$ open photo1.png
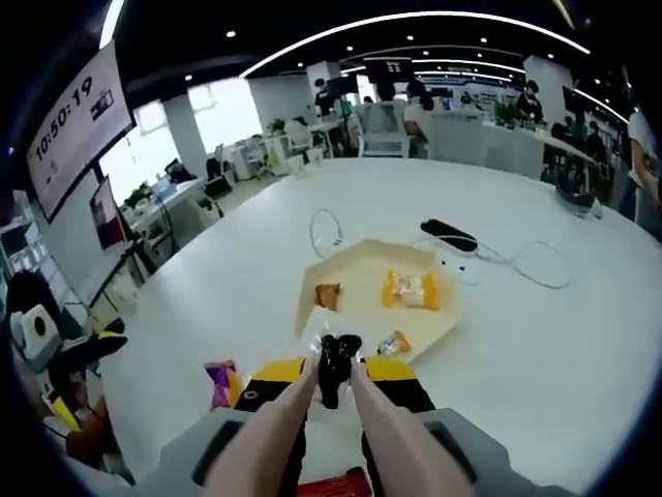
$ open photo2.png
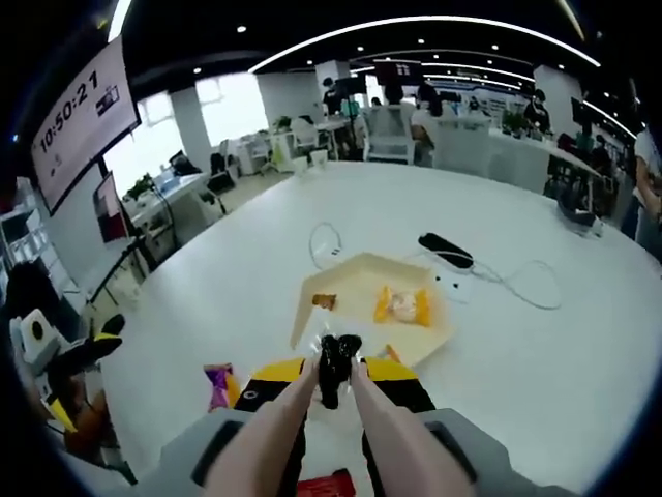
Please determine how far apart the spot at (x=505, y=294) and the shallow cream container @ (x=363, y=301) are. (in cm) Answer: 23.9 centimetres
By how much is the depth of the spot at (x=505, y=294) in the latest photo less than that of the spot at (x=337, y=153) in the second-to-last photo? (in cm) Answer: 332.2 centimetres
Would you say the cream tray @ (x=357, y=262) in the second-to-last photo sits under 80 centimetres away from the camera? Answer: yes
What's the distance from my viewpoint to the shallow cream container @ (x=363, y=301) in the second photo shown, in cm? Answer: 31.6 centimetres
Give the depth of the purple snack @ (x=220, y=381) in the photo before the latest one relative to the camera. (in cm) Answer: 21.1 centimetres
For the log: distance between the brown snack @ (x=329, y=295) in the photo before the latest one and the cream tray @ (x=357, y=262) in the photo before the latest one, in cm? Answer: 7.9 centimetres
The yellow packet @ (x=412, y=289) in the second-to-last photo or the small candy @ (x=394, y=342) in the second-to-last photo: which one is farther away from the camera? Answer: the yellow packet
